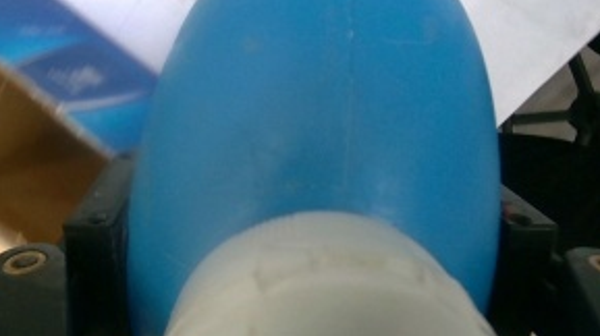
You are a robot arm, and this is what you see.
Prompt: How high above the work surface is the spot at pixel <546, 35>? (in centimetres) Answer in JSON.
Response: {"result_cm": 0.0}

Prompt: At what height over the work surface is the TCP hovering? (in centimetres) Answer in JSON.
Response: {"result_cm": 28.3}

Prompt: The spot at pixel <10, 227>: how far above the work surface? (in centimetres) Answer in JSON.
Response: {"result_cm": 16.1}

